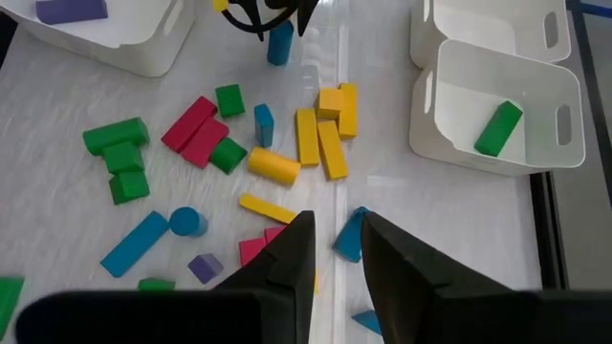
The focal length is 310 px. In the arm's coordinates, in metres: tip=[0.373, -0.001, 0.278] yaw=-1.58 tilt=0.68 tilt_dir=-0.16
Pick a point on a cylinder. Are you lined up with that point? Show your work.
Cylinder: at (279, 44)
Where the gripper would land if lowered straight down: (284, 257)
Error right in the image ≈ -0.017 m
Error up in the image ≈ 0.261 m
Image right, in the arm's axes = (cos(yaw), sin(yaw)) = (cos(-1.58), sin(-1.58)) = (-0.009, -1.000)
Image up, in the arm's axes = (-sin(yaw), cos(yaw)) = (1.000, -0.009)
Move = error right * image right + error up * image up = -0.017 * (-0.009, -1.000) + 0.261 * (1.000, -0.009) = (0.261, 0.015) m
Goal = tip + move = (0.373, -0.001) + (0.261, 0.015) = (0.634, 0.014) m
Length of the move = sqrt(0.261^2 + 0.015^2) = 0.261 m
Lined up (within 0.02 m)? 0.261 >= 0.02, so no
